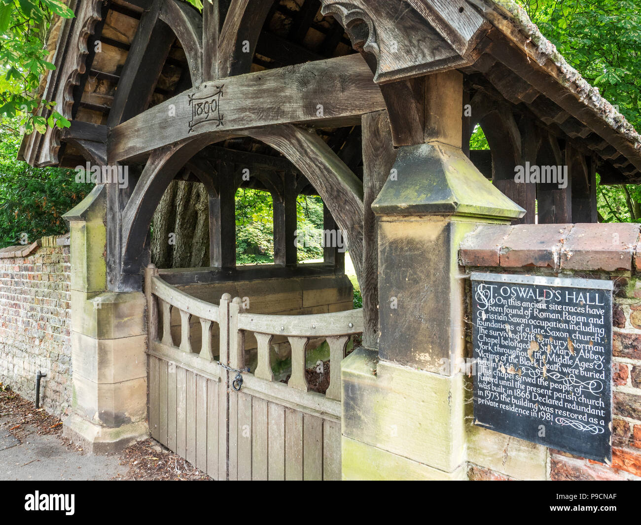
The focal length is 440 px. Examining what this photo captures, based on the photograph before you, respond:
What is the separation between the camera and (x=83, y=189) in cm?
734

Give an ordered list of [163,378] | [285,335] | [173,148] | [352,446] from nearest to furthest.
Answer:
[352,446] < [285,335] < [173,148] < [163,378]

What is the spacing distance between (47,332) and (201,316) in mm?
3102

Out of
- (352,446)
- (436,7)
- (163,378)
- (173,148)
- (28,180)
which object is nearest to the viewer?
(436,7)

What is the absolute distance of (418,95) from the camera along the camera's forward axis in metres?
2.09

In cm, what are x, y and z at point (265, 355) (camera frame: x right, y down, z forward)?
(-43, 72, 341)

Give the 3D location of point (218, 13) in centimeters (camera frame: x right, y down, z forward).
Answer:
(-77, -188, 330)

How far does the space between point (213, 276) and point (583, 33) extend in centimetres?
669

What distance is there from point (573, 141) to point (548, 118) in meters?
1.77

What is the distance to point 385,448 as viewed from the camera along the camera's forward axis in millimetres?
2211

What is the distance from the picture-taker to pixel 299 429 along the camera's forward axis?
315 centimetres

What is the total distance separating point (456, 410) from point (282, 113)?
2.01 meters

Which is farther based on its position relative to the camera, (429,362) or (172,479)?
(172,479)

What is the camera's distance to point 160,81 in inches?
185

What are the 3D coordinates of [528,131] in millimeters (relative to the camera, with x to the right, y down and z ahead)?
(1760, -1111, 3713)

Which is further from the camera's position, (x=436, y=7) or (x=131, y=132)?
(x=131, y=132)

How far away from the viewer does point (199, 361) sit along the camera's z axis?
3990 millimetres

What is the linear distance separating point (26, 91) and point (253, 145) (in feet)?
8.08

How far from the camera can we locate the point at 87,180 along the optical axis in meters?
4.77

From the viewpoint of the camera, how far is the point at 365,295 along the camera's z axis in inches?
96.1

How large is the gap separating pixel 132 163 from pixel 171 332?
70.7 inches

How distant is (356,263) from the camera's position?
2.48 metres

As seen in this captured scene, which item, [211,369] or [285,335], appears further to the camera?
[211,369]
